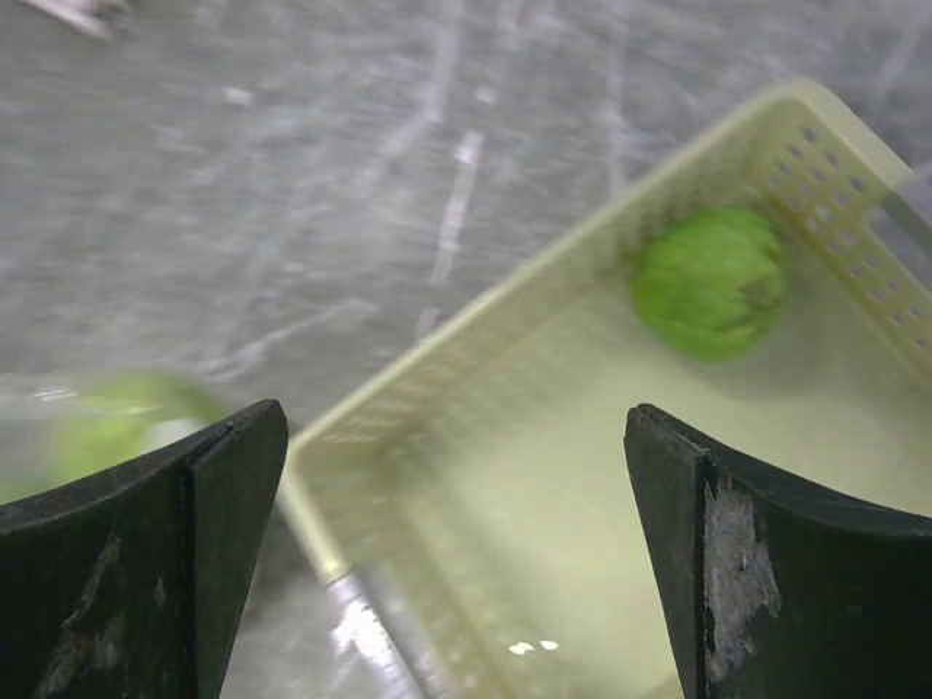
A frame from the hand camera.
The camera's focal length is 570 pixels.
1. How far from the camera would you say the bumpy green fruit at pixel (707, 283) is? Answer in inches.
The camera is 9.6 in from the bumpy green fruit at pixel (707, 283).
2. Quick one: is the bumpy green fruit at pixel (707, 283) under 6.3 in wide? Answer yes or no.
Yes
